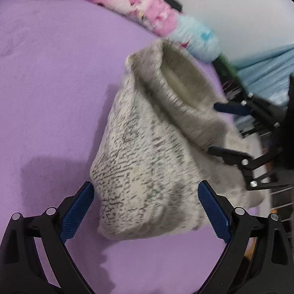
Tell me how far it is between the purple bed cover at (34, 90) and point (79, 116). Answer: I get 0.089 meters.
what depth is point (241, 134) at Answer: Its depth is about 0.767 meters.
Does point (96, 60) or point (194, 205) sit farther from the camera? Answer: The more distant is point (96, 60).
